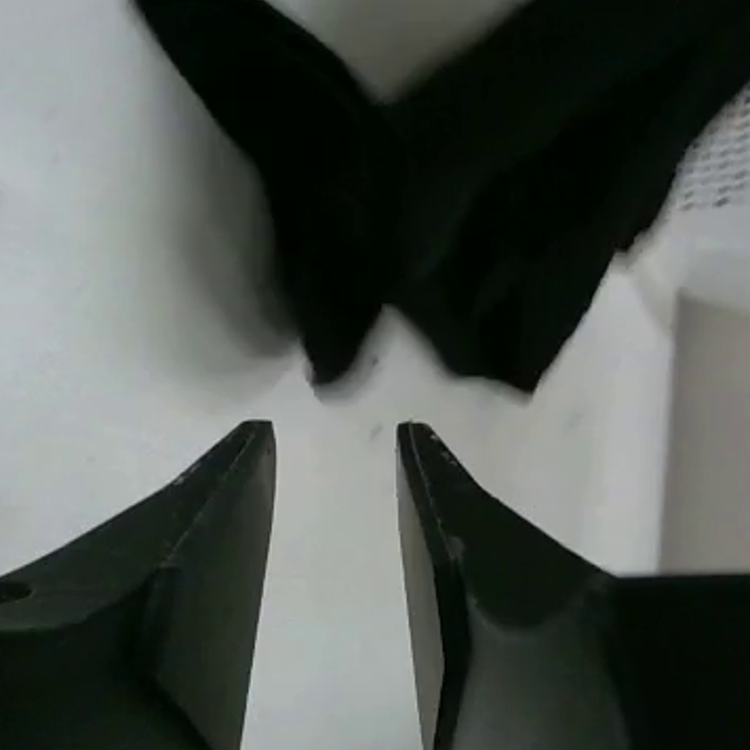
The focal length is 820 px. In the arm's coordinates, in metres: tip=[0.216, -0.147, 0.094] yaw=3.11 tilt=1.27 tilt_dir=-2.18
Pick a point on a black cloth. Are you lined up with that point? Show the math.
Black cloth: at (487, 152)
Where the gripper would land if it went straight down: (43, 431)
Offset right in the picture ~ 0.098 m
Offset up in the picture ~ 0.078 m
Picture right, in the arm's axes = (cos(yaw), sin(yaw)) = (cos(3.11), sin(3.11)) = (-1.000, 0.032)
Picture up, in the arm's axes = (-sin(yaw), cos(yaw)) = (-0.032, -1.000)
Move = offset right * picture right + offset up * picture up = 0.098 * (-1.000, 0.032) + 0.078 * (-0.032, -1.000) = (-0.100, -0.075) m
Goal = tip + move = (0.216, -0.147) + (-0.100, -0.075) = (0.116, -0.222) m
Length of the move = sqrt((-0.100)**2 + (-0.075)**2) = 0.125 m
Lined up (within 0.02 m)? 0.125 >= 0.02, so no
